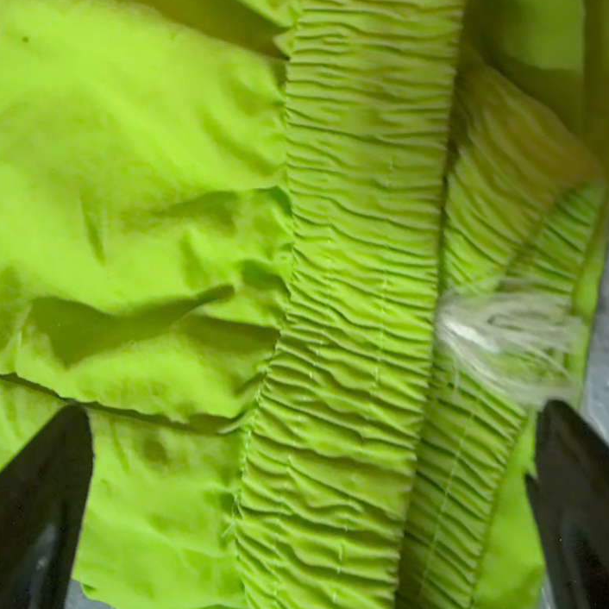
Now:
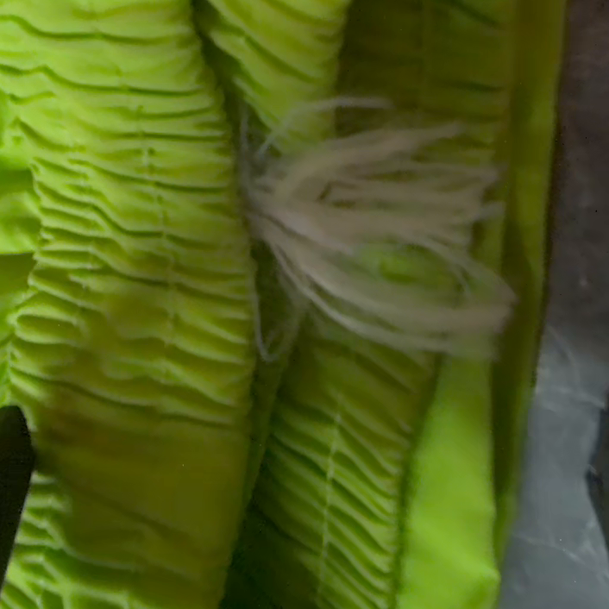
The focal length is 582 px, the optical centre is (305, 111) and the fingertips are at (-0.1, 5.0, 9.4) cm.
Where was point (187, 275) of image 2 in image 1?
[391, 356]
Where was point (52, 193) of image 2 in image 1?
[302, 294]
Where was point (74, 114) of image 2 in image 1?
[344, 253]
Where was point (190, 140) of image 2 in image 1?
[418, 280]
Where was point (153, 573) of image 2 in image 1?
[361, 531]
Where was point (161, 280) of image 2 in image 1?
[372, 356]
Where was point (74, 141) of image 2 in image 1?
[334, 267]
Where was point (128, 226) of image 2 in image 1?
[356, 321]
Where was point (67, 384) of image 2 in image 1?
[304, 411]
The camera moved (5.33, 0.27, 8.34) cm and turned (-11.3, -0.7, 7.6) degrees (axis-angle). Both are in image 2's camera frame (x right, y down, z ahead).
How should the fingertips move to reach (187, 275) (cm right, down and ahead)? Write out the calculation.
In image 1: (391, 356)
Lens distortion: small
Corrected for the turn = (391, 356) rotated by (11.3, 0.7, -7.6) degrees = (416, 217)
Disparity in x = 416 - 187 = 229 px
Pixels from centre = 416 - 305 = 111 px
Depth = (focal length * move right - pixels from centre * move ahead) / disparity = (582 * 5.33 - 111 * 8.34) / 229 = (3102.06 - 925.74) / 229 = 2176.32 / 229 = 9.5 cm
Right of the camera ≈ -1.9 cm
Down from the camera ≈ 2.5 cm
Offset = (right, down, depth) - fingertips = (-1.9, 2.5, 9.5) - (-0.1, 5.0, 9.4) = (-1.8, -2.5, 0.1) cm
Would closing now pinch that exact spot? no
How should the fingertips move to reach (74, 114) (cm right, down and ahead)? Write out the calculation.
In image 1: (344, 253)
Lens distortion: small
Corrected for the turn = (344, 253) rotated by (11.3, 0.7, -7.6) degrees = (360, 129)
Disparity in x = 360 - 74 = 286 px
Pixels from centre = 360 - 305 = 55 px
Depth = (focal length * move right - pixels from centre * move ahead) / disparity = (582 * 5.33 - 55 * 8.34) / 286 = (3102.06 - 458.7) / 286 = 2643.36 / 286 = 9.2 cm
Right of the camera = (x - centre x) * depth / focal length = (74 - 305) * 9.2 / 582 = -3.7 cm
Down from the camera = (y - centre y) * depth / focal length = (114 - 111) * 9.2 / 582 = 0.0 cm
Offset = (right, down, depth) - fingertips = (-3.7, 0.0, 9.2) - (-0.1, 5.0, 9.4) = (-3.6, -5.0, -0.2) cm
Would closing now pinch that exact spot? no
